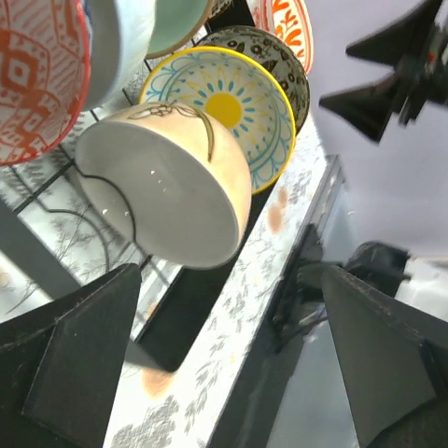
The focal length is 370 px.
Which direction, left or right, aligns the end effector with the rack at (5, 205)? For the rack at (5, 205), it's left.
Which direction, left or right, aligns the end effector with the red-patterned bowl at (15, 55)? For the red-patterned bowl at (15, 55), it's left.
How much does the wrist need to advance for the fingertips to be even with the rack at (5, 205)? 2 cm.
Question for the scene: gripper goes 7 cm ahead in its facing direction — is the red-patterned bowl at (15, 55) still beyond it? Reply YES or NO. YES
